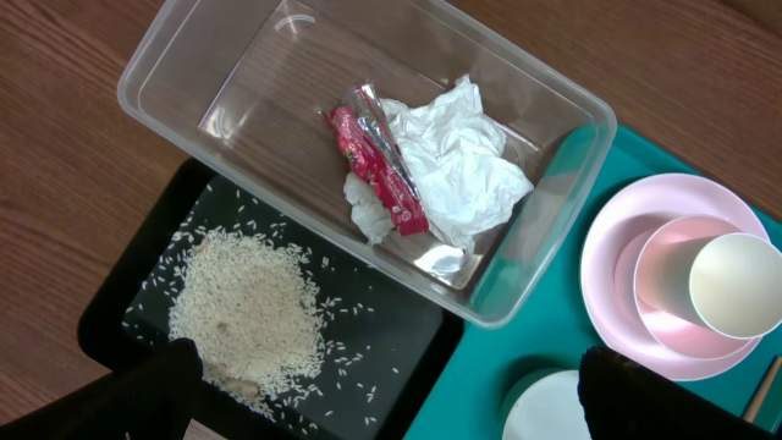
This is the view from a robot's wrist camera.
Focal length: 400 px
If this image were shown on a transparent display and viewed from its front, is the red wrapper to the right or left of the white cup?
left
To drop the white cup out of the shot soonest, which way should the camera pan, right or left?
left
